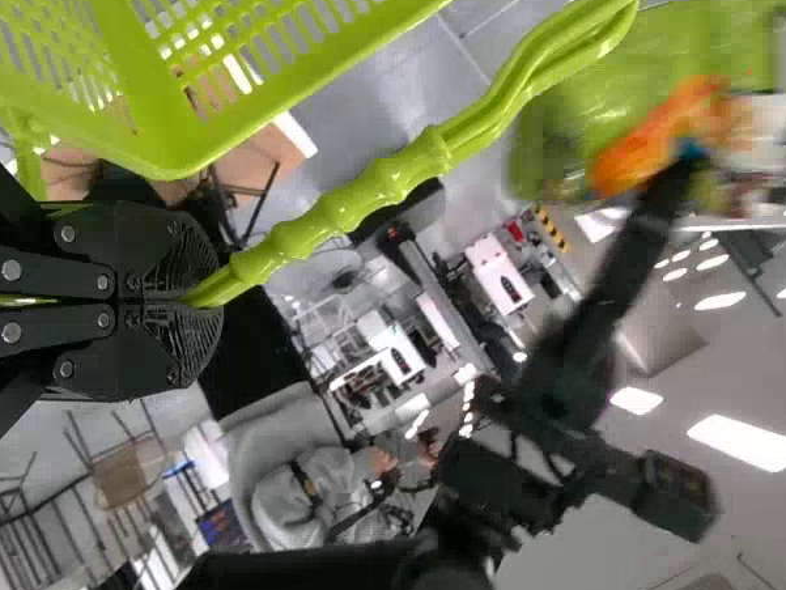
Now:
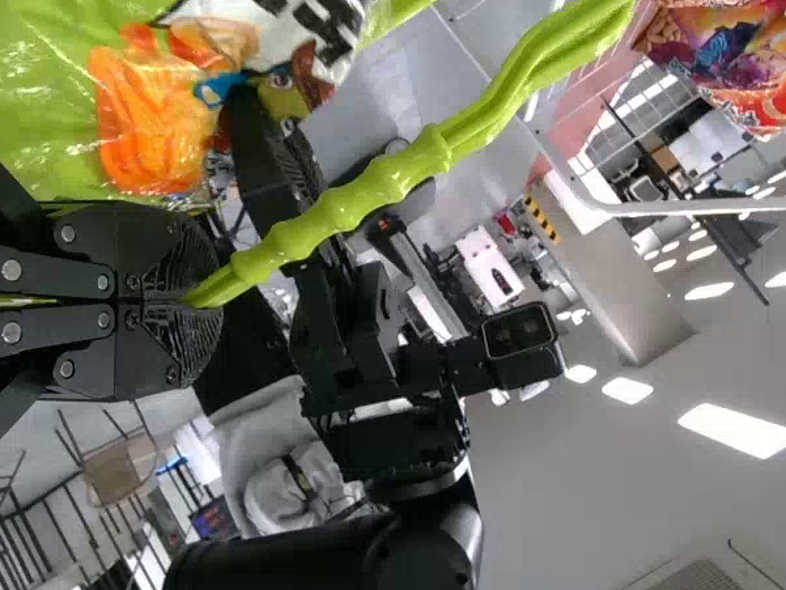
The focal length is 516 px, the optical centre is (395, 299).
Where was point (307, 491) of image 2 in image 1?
[313, 497]
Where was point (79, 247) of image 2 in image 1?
on the gripper
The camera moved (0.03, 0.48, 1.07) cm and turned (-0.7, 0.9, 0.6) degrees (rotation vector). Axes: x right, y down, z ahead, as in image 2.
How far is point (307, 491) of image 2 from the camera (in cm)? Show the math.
Match in image 1: (313, 497)
Lens distortion: small
Corrected for the turn = (313, 497) rotated by (0.7, -0.9, -0.6) degrees = (307, 491)
Disparity in x = 307 - 307 = 0 px, too small to triangulate
Depth: about 126.0 cm
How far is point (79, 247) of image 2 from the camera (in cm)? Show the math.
Match in image 1: it moves with the camera, so can't triangulate
Depth: about 13.6 cm
